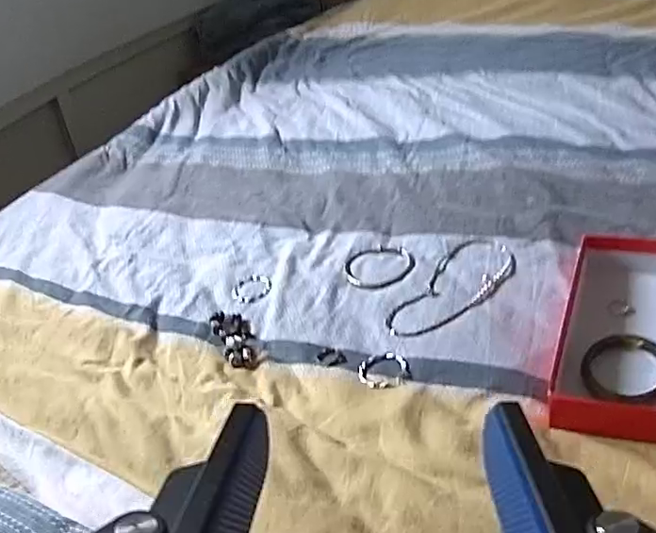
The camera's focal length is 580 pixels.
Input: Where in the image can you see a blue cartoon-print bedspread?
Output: no blue cartoon-print bedspread visible
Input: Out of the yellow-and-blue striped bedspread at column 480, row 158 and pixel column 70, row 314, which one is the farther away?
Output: the yellow-and-blue striped bedspread at column 480, row 158
